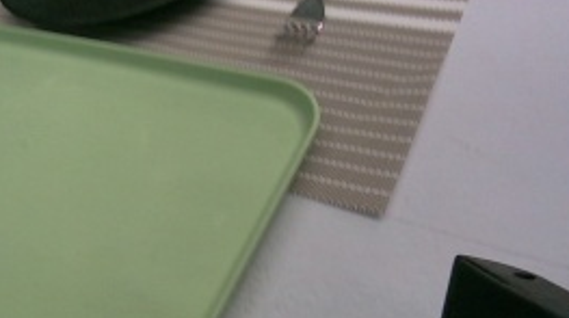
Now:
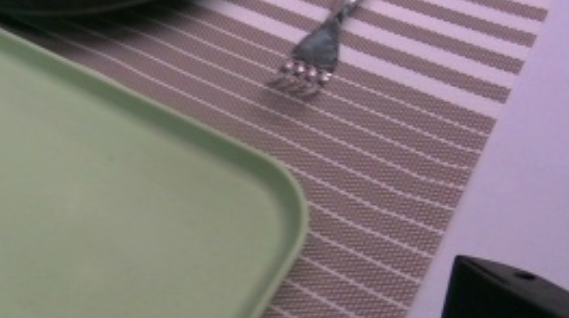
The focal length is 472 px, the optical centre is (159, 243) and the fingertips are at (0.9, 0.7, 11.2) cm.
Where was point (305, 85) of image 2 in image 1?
[303, 35]
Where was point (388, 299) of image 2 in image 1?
[388, 155]
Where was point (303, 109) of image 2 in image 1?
[304, 52]
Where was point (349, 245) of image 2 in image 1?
[353, 129]
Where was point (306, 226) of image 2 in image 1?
[317, 122]
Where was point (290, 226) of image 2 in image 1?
[307, 123]
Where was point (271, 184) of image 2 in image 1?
[290, 100]
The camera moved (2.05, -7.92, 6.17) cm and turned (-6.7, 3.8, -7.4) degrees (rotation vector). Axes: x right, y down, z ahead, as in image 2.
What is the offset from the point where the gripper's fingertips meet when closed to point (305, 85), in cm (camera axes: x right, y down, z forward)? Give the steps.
Same point in image 1: (303, 35)
Lens distortion: small
Corrected for the turn = (303, 35) rotated by (6.7, -3.8, 7.4) degrees = (307, -10)
Disparity in y = -10 - 85 = -95 px
Pixels from centre = -10 - 243 = -253 px
Depth = (focal length * move down - pixels from centre * move ahead) / disparity = (472 * (-7.92) - (-253) * 6.17) / (-95) = (-3738.24 - (-1561.01)) / (-95) = -2177.23 / (-95) = 22.9 cm
Right of the camera = (x - centre x) * depth / focal length = (305 - 159) * 22.9 / 472 = 7.1 cm
Down from the camera = (y - centre y) * depth / focal length = (85 - 243) * 22.9 / 472 = -7.7 cm
From the fingertips = (right, down, depth) - fingertips = (7.1, -7.7, 22.9) - (0.9, 0.7, 11.2) = (6.2, -8.4, 11.7) cm
Is that point where the fingertips would close? no
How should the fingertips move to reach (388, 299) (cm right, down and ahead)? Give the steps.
Same point in image 1: (388, 155)
Lens distortion: small
Corrected for the turn = (388, 155) rotated by (6.7, -3.8, 7.4) degrees = (368, 129)
Disparity in y = 129 - 299 = -170 px
Pixels from centre = 129 - 243 = -114 px
Depth = (focal length * move down - pixels from centre * move ahead) / disparity = (472 * (-7.92) - (-114) * 6.17) / (-170) = (-3738.24 - (-703.38)) / (-170) = -3034.86 / (-170) = 17.9 cm
Right of the camera = (x - centre x) * depth / focal length = (388 - 159) * 17.9 / 472 = 8.7 cm
Down from the camera = (y - centre y) * depth / focal length = (299 - 243) * 17.9 / 472 = 2.1 cm
From the fingertips = (right, down, depth) - fingertips = (8.7, 2.1, 17.9) - (0.9, 0.7, 11.2) = (7.8, 1.4, 6.7) cm
Is that point where the fingertips would close? no
